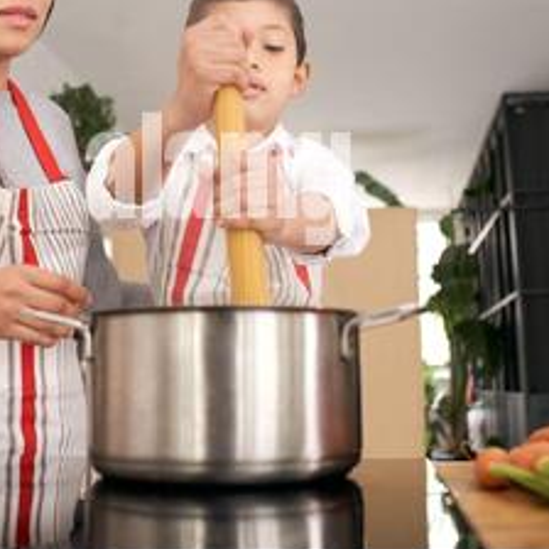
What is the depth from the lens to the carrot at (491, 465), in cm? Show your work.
Opposite edges: (494, 447), (494, 489)
Actual size across the view ~ 2.5 cm
Apparent size = 489 - 447 = 42 px
Focal length ~ 930 px
Distance from the camera = focal length * actual size / apparent size = 930 * 2.5 / 42 = 55.4 cm
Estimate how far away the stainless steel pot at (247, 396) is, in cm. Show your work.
Opposite edges: (34, 313), (411, 313)
Actual size across the view ~ 19.9 cm
Apparent size = 411 - 34 = 377 px
Distance from the camera = focal length * actual size / apparent size = 930 * 19.9 / 377 = 49.1 cm
